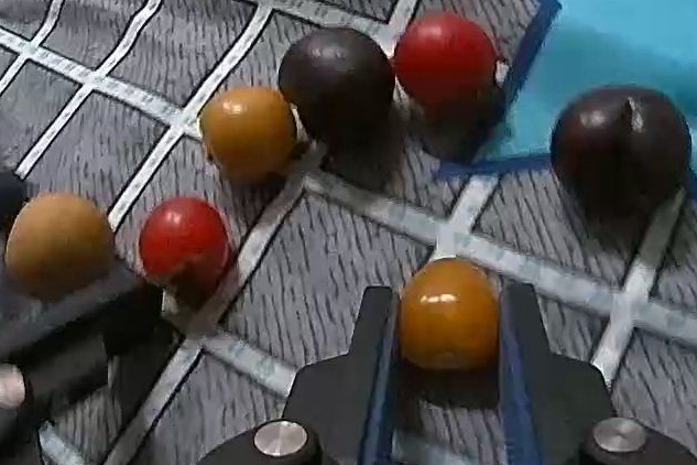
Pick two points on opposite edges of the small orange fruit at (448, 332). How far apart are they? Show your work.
Real size ≈ 2.2 cm
Opposite edges: (448, 258), (448, 375)
Apparent size = 375 - 258 = 117 px
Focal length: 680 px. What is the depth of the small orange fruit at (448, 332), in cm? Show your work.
Depth = focal length · real size / apparent size = 680 · 2.2 / 117 = 12.8 cm
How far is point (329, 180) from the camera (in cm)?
15.2
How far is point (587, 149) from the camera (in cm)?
13.0
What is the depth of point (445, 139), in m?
0.154
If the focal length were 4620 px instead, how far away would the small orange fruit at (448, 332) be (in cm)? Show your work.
Depth = focal length · real size / apparent size = 4620 · 2.2 / 117 = 86.9 cm
